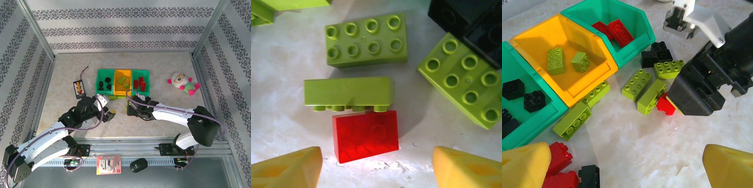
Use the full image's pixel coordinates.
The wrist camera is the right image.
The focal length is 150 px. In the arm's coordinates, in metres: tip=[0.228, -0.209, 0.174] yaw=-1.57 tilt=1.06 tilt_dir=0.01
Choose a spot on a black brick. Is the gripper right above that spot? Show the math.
Black brick: pixel (589, 176)
Going straight down, the gripper lands at: (628, 180)
Gap right in the image ~ -0.052 m
Gap up in the image ~ 0.001 m
Image right, in the arm's axes = (cos(yaw), sin(yaw)) = (cos(-1.57), sin(-1.57)) = (0.001, -1.000)
Image up, in the arm's axes = (-sin(yaw), cos(yaw)) = (1.000, 0.001)
Move = gap right * image right + gap up * image up = -0.052 * (0.001, -1.000) + 0.001 * (1.000, 0.001) = (0.001, 0.052) m
New position = tip + move = (0.228, -0.209) + (0.001, 0.052) = (0.229, -0.157) m
Length of the move = sqrt(0.001**2 + 0.052**2) = 0.052 m
Lined up (within 0.02 m)? 0.052 >= 0.02, so no
